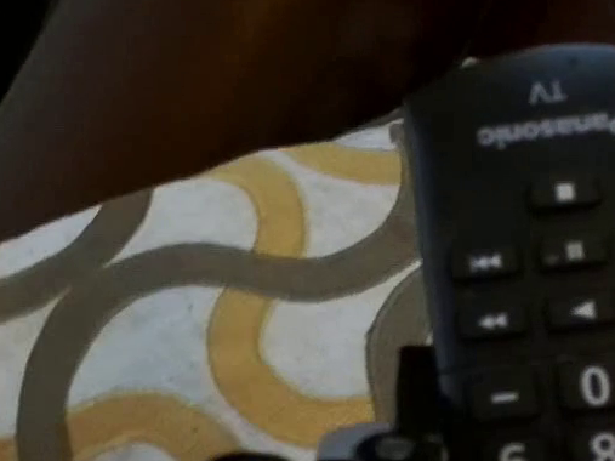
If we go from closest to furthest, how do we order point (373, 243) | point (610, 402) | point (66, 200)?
point (610, 402)
point (373, 243)
point (66, 200)

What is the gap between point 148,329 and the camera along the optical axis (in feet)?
1.06

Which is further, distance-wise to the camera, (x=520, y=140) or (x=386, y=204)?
(x=386, y=204)

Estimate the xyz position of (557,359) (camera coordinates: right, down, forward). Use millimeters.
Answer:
(39, 20, 134)

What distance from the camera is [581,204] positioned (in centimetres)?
13.8

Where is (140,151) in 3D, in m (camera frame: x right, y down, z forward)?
(-0.077, -0.036, 0.431)

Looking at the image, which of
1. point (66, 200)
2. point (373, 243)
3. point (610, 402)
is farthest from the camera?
point (66, 200)

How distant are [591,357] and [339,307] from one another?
19.5 cm

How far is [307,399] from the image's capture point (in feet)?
0.99

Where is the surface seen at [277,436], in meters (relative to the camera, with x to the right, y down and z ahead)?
(-0.010, 0.069, 0.296)

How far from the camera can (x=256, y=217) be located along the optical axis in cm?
34.8

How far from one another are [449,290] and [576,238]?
2.2 centimetres

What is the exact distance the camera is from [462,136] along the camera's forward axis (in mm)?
145

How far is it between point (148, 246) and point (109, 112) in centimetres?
11.2

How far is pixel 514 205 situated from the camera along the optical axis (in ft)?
0.46

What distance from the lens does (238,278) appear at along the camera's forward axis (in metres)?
0.33

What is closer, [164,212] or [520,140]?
[520,140]

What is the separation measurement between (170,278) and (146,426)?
57 mm

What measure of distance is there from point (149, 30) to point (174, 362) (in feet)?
0.60

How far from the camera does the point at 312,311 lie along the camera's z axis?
0.32 metres

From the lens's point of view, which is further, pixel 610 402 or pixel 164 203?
pixel 164 203

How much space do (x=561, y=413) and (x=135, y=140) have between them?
1.080 ft

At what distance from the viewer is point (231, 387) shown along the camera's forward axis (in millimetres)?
307
